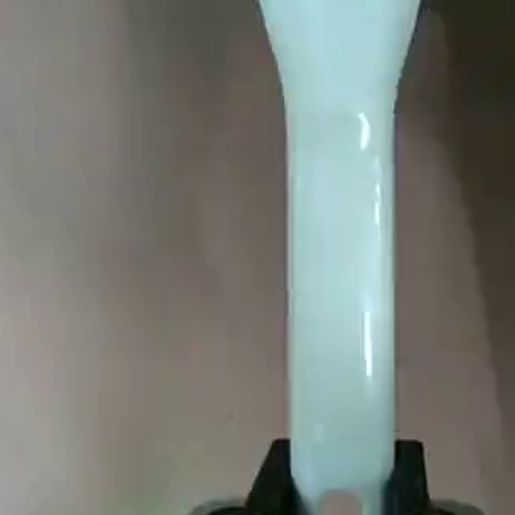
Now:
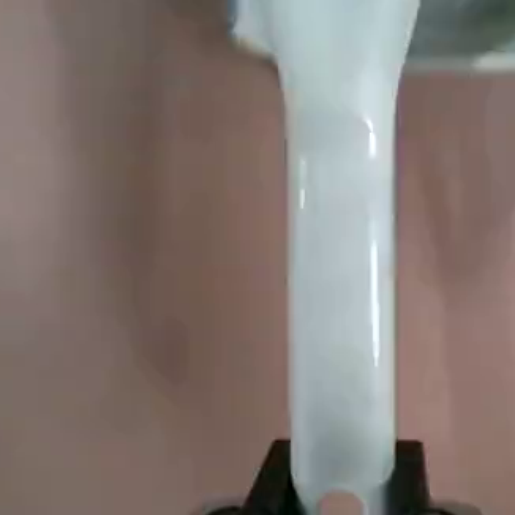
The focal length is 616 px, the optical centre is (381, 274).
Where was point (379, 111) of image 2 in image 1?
moved
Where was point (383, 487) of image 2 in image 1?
moved
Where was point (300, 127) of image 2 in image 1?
moved
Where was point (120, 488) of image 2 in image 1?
out of view
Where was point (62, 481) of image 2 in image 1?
out of view
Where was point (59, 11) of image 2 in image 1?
out of view
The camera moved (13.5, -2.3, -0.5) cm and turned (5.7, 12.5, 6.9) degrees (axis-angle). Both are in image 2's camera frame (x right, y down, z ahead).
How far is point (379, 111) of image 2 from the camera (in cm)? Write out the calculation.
In image 1: it moved, so can't triangulate
Depth ≈ 12.4 cm
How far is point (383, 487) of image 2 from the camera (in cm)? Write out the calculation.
In image 1: it moved, so can't triangulate
Depth ≈ 13.1 cm
